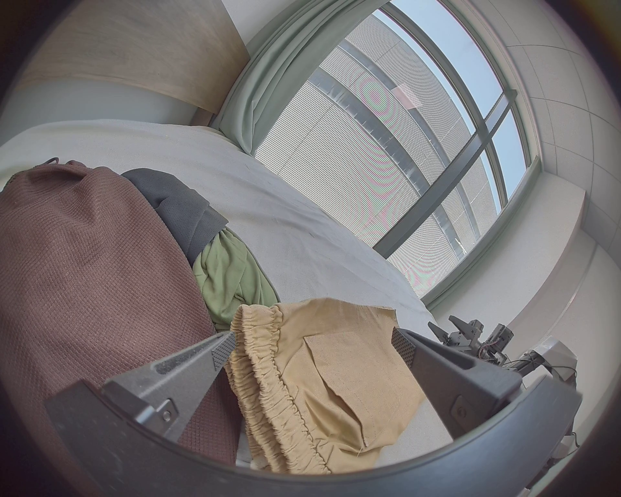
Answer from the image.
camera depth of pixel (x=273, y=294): 19.5 cm
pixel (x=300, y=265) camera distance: 33.6 cm
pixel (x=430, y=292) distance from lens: 164.1 cm
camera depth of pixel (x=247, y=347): 9.7 cm
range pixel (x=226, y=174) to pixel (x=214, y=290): 38.3 cm
